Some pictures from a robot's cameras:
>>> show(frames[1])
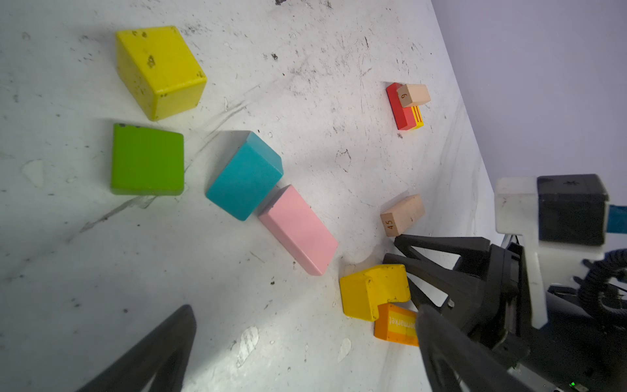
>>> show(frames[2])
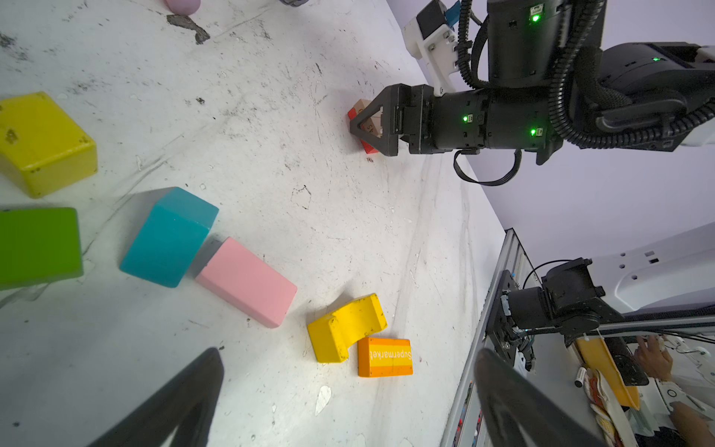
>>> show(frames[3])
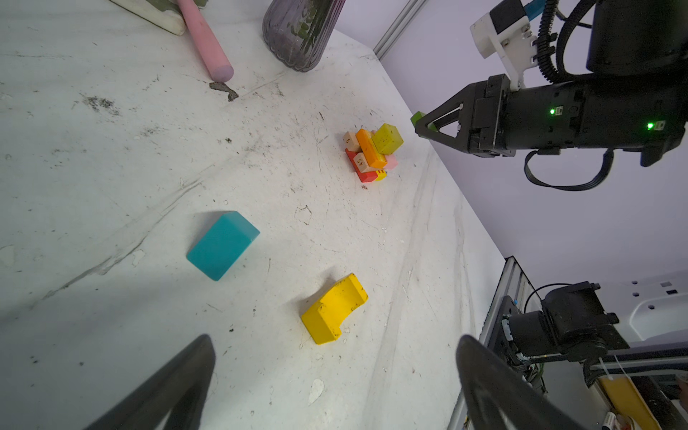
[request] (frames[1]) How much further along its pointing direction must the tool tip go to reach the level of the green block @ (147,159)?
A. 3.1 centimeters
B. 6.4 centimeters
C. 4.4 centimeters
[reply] C
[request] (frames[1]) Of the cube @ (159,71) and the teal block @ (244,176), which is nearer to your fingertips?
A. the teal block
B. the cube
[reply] A
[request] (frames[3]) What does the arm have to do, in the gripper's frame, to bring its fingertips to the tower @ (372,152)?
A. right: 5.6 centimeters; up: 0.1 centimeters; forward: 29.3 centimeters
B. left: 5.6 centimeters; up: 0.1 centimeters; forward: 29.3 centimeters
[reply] A
